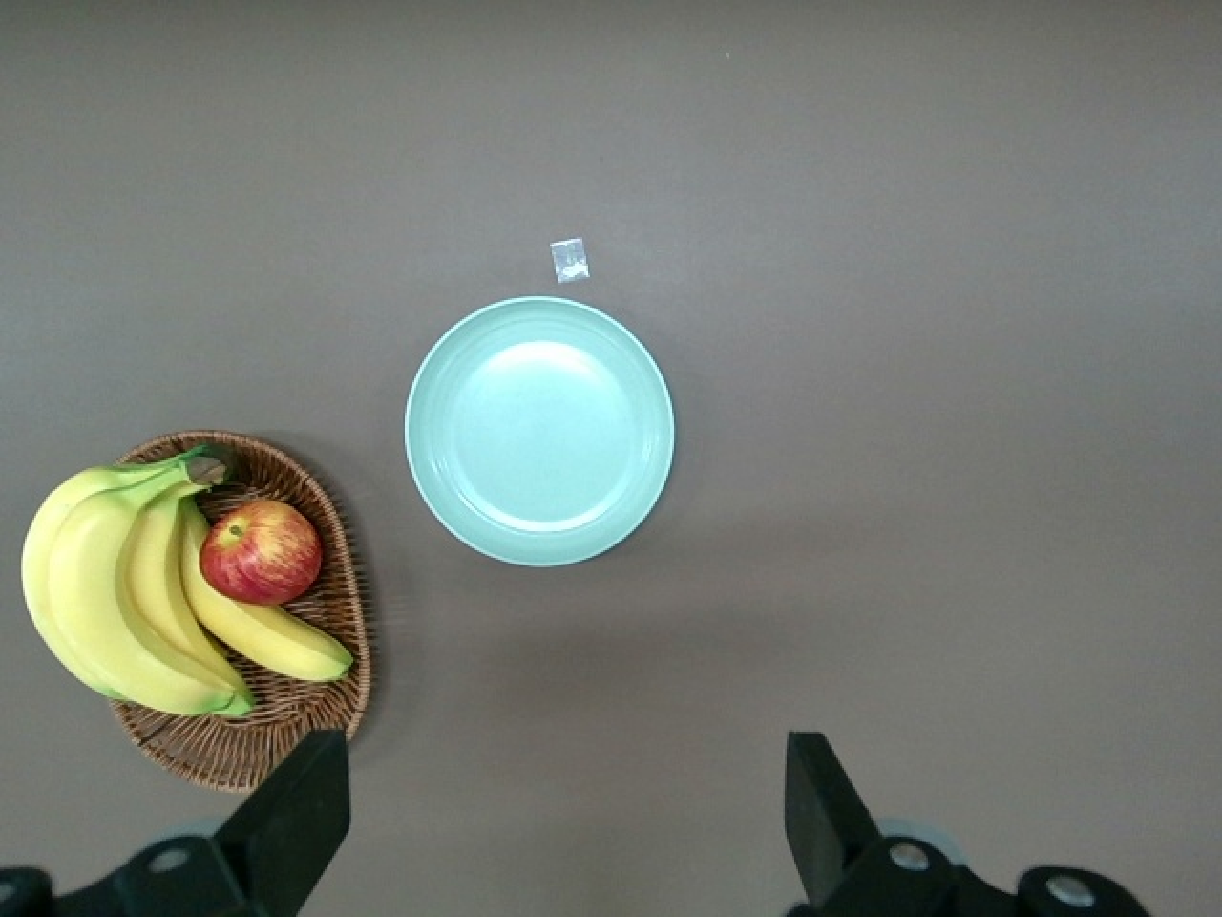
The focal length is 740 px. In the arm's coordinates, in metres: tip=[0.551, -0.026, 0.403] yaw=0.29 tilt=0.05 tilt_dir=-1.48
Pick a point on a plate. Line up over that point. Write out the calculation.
Plate: at (539, 430)
Spot straight below the gripper: (609, 476)
Gap right in the picture ≈ -0.052 m
Gap up in the picture ≈ 0.035 m
Picture right, in the arm's axes = (cos(yaw), sin(yaw)) = (cos(0.29), sin(0.29)) = (0.958, 0.286)
Picture up, in the arm's axes = (-sin(yaw), cos(yaw)) = (-0.286, 0.958)
Move = gap right × picture right + gap up × picture up = -0.052 × (0.958, 0.286) + 0.035 × (-0.286, 0.958) = (-0.060, 0.019) m
Target = tip + move = (0.551, -0.026) + (-0.060, 0.019) = (0.491, -0.007) m
Length of the move = √((-0.060)² + 0.019²) = 0.063 m
Lined up already (within 0.02 m)? 0.063 ≥ 0.02, so no
